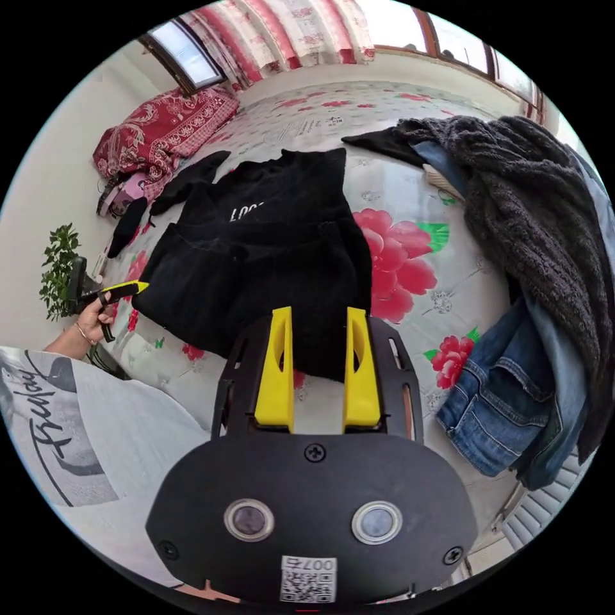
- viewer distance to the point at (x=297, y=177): 36.4 cm
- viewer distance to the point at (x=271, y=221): 33.0 cm
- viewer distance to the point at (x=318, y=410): 23.2 cm
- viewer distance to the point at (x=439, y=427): 18.0 cm
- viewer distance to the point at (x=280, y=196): 35.5 cm
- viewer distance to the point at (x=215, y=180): 50.9 cm
